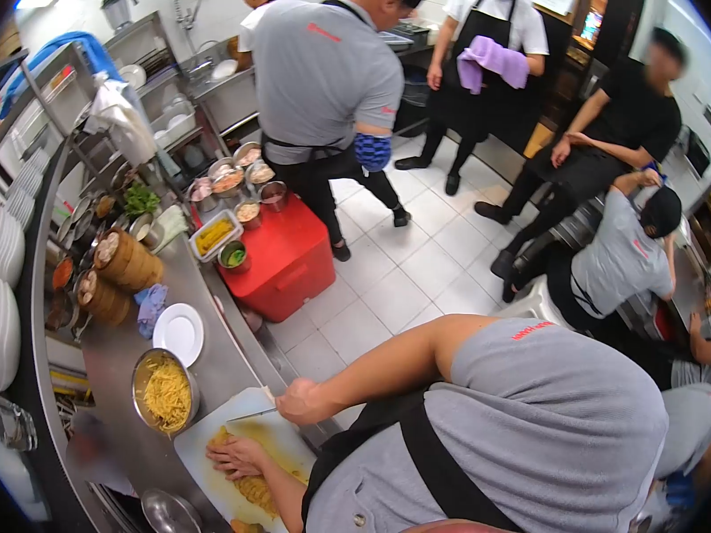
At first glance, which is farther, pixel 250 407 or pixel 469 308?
pixel 469 308

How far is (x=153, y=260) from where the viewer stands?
26.89 inches

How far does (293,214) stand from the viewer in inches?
46.88

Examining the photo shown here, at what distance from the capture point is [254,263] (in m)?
1.081

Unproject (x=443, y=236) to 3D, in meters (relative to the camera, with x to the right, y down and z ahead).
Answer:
(0.574, -0.192, 1.713)

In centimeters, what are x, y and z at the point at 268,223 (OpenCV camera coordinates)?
(-40.2, -19.4, 120.3)

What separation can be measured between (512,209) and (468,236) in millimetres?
370

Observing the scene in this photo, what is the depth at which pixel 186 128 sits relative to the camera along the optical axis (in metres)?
1.394

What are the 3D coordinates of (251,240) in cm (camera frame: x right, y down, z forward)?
(-46.6, -11.3, 116.4)

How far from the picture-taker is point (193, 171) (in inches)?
77.70

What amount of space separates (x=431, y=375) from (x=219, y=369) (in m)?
0.562

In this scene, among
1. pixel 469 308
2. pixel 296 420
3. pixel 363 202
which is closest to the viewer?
pixel 296 420

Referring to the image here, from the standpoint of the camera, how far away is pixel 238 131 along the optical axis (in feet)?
6.085

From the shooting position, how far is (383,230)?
1.745m

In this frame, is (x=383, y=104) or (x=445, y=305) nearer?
(x=383, y=104)

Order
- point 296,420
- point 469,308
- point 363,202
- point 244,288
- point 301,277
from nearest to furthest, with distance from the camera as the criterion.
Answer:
point 296,420, point 244,288, point 301,277, point 469,308, point 363,202

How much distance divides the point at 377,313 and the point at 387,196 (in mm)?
663

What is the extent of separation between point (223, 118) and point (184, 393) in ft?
6.186

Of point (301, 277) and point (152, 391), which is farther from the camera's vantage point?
point (301, 277)

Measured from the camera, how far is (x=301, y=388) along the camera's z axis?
16.08 inches

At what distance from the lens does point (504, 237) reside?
1.692m

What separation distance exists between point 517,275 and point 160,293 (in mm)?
1772

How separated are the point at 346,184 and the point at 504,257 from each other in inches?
50.01
